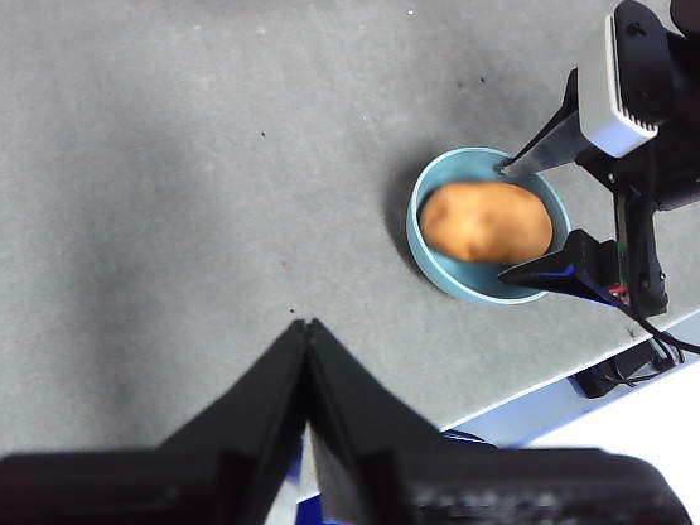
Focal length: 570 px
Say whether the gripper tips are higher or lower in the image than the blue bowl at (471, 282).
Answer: lower
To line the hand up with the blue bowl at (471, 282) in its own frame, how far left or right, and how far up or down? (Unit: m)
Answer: 0.122 meters right and 0.120 meters down
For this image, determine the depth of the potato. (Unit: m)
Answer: 0.404 meters
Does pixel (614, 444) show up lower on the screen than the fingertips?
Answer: yes
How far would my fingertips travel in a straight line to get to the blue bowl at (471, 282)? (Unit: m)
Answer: 0.328 meters
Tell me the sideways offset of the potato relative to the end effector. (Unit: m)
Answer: 0.115 meters right
